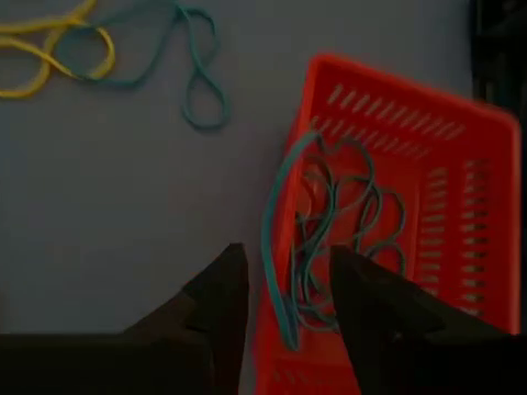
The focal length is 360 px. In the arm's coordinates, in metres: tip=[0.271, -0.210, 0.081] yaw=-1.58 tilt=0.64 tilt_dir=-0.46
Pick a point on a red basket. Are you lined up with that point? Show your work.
Red basket: pixel (421, 176)
Spot straight below the gripper: (269, 265)
Gap right in the picture ~ 0.116 m
Gap up in the picture ~ 0.056 m
Picture right, in the arm's axes = (cos(yaw), sin(yaw)) = (cos(-1.58), sin(-1.58)) = (-0.009, -1.000)
Picture up, in the arm's axes = (-sin(yaw), cos(yaw)) = (1.000, -0.009)
Move = gap right * picture right + gap up * picture up = 0.116 * (-0.009, -1.000) + 0.056 * (1.000, -0.009) = (0.055, -0.117) m
Target = tip + move = (0.271, -0.210) + (0.055, -0.117) = (0.326, -0.327) m
Length of the move = sqrt(0.055**2 + (-0.117)**2) = 0.129 m
Lined up (within 0.02 m)? 0.129 >= 0.02, so no
